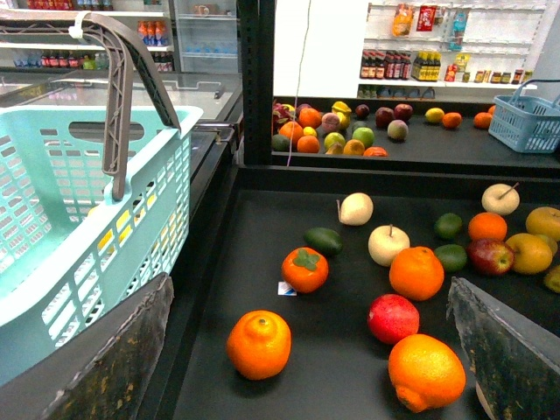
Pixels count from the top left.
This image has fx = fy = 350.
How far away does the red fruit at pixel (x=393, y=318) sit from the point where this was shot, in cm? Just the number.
52.3
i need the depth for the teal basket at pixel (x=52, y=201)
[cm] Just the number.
51.0
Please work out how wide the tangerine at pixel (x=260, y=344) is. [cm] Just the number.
8.9
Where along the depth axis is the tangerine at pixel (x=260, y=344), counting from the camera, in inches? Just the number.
18.3
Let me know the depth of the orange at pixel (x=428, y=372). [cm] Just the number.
43.3
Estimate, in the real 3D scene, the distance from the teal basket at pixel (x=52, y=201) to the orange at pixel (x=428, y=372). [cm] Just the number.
56.9
